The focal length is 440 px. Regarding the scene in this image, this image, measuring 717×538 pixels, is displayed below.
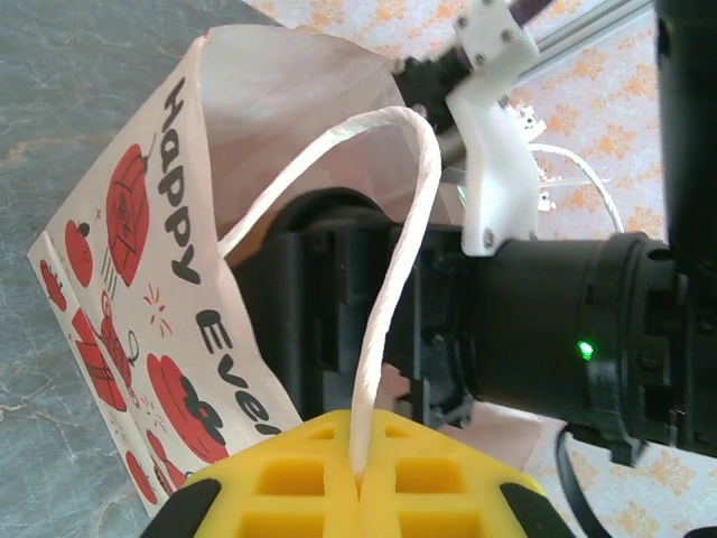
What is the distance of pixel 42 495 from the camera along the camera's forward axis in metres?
0.279

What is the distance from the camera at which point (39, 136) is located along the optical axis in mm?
335

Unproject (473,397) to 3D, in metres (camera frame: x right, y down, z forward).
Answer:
(0.039, 0.041, 0.143)

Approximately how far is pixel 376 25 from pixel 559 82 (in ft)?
1.108

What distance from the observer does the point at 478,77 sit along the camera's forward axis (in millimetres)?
138

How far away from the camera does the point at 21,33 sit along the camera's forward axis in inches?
13.61

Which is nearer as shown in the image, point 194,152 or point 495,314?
point 495,314

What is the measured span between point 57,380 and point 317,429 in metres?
0.300

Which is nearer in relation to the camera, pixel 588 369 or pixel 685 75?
pixel 685 75

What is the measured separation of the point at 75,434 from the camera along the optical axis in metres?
0.301

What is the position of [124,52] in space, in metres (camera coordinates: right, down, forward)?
(-0.214, -0.204, 0.409)

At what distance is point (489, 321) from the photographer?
5.06 inches

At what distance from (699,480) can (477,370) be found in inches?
27.02

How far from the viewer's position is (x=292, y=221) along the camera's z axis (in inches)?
5.97

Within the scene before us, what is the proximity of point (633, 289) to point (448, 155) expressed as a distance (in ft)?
0.234

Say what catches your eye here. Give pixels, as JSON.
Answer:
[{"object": "handle", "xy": [393, 258]}]

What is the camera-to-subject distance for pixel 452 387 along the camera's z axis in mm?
137
